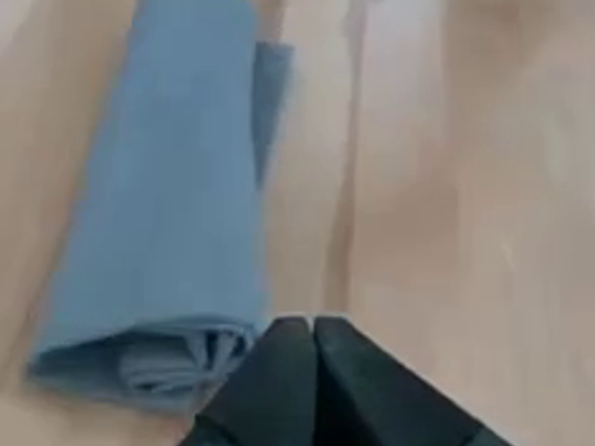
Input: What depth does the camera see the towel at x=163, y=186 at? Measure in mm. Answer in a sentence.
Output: From the lens, the towel at x=163, y=186 is about 308mm away.
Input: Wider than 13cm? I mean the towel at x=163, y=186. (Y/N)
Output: N.
